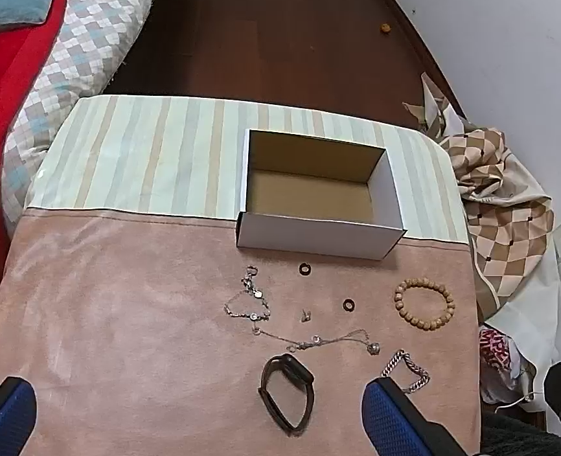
the depth at the point at (227, 243), in metres?
Answer: approximately 0.451 metres
Which of the two, the pink cloth near (127, 343) or the point at (269, 263), is further from the camera?
Answer: the point at (269, 263)
Say which is nearer to the lens: the point at (355, 405) or the point at (515, 331).
Answer: the point at (355, 405)
Find the open white cardboard box. Give the pixel, then the depth in metres.
Answer: (315, 235), 0.433 metres
